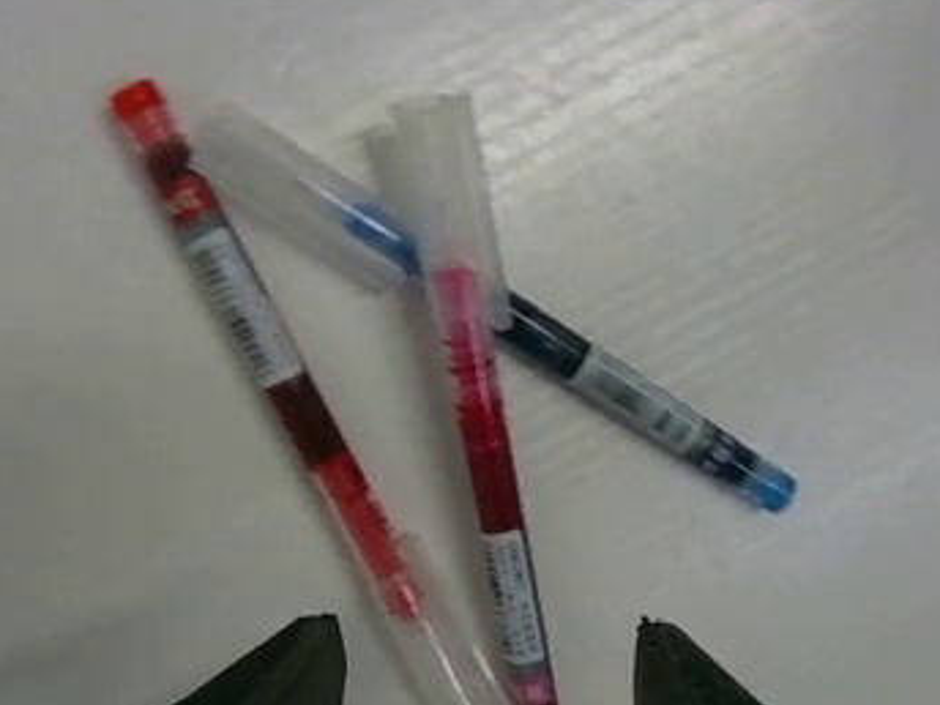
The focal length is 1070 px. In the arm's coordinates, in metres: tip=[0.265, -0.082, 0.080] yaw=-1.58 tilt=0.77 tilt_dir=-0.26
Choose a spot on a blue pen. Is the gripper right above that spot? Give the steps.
Blue pen: pixel (258, 168)
Going straight down, the gripper lands at: (410, 555)
Offset right in the picture ~ -0.028 m
Offset up in the picture ~ 0.076 m
Picture right, in the arm's axes = (cos(yaw), sin(yaw)) = (cos(-1.58), sin(-1.58)) = (-0.009, -1.000)
Picture up, in the arm's axes = (-sin(yaw), cos(yaw)) = (1.000, -0.009)
Move = offset right * picture right + offset up * picture up = -0.028 * (-0.009, -1.000) + 0.076 * (1.000, -0.009) = (0.076, 0.027) m
Goal = tip + move = (0.265, -0.082) + (0.076, 0.027) = (0.341, -0.055) m
Distance to move = sqrt(0.076**2 + 0.027**2) = 0.081 m
Lined up (within 0.02 m)? 0.081 >= 0.02, so no
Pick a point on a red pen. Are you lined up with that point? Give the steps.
Red pen: pixel (446, 665)
Going straight down, the gripper lands at: (410, 555)
Offset right in the picture ~ 0.007 m
Offset up in the picture ~ -0.025 m
Picture right, in the arm's axes = (cos(yaw), sin(yaw)) = (cos(-1.58), sin(-1.58)) = (-0.009, -1.000)
Picture up, in the arm's axes = (-sin(yaw), cos(yaw)) = (1.000, -0.009)
Move = offset right * picture right + offset up * picture up = 0.007 * (-0.009, -1.000) + (-0.025) * (1.000, -0.009) = (-0.025, -0.007) m
Goal = tip + move = (0.265, -0.082) + (-0.025, -0.007) = (0.240, -0.089) m
Distance to move = sqrt((-0.025)**2 + (-0.007)**2) = 0.026 m
Lined up (within 0.02 m)? 0.026 >= 0.02, so no
